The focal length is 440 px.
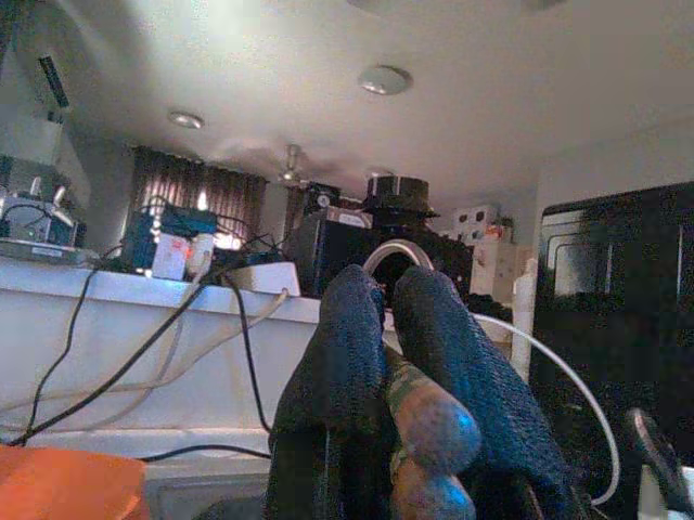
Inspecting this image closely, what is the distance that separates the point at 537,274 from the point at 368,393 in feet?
2.54

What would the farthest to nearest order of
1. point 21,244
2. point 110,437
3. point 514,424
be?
point 110,437
point 21,244
point 514,424

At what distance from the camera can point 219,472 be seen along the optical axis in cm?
55.0

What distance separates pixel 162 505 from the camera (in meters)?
0.46

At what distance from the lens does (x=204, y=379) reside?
1.943ft

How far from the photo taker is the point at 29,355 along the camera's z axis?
19.50 inches

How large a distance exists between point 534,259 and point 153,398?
649 mm

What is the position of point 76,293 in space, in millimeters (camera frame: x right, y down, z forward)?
(-324, 36, 511)

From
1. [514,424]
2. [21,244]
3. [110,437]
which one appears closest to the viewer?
[514,424]

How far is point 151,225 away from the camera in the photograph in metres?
0.61

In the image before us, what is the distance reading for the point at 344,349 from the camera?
6.5cm

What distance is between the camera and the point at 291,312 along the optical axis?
64.3 cm

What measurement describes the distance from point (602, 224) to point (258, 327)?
0.55 metres

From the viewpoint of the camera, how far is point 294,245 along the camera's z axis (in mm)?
856

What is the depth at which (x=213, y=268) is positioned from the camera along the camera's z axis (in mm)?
596

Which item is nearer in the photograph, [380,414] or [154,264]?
[380,414]

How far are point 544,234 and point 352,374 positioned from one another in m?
0.77

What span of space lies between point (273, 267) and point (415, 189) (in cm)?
38.9

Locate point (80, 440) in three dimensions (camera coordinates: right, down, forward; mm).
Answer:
(-323, 212, 517)

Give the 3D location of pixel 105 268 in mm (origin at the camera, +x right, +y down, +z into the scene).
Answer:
(-303, 7, 534)

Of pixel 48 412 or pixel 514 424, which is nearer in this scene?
pixel 514 424

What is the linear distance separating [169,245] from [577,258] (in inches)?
24.92

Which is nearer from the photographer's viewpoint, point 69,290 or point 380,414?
point 380,414
